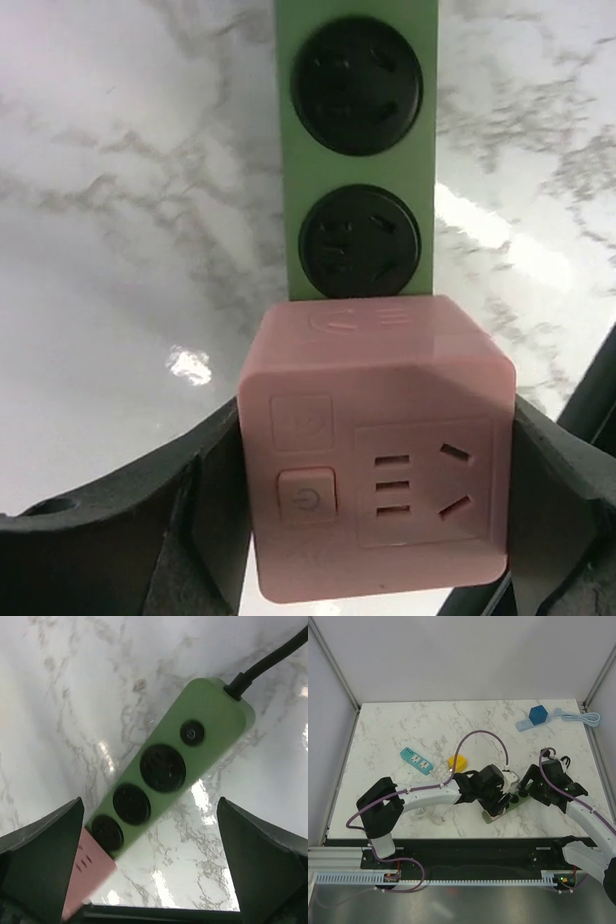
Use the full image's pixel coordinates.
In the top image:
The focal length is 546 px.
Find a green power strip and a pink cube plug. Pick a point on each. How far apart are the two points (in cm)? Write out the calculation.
Green power strip: at (358, 153), depth ≈ 15.4 cm
Pink cube plug: at (376, 458), depth ≈ 11.6 cm
Offset across the image ≈ 7.8 cm
Depth offset = 15.4 − 11.6 = 3.8 cm
Total distance = √(offset across the image² + depth offset²) = √(7.8² + 3.8²) = 8.7 cm
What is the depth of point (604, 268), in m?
0.222
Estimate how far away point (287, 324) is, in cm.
13.7
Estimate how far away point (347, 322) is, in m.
0.137
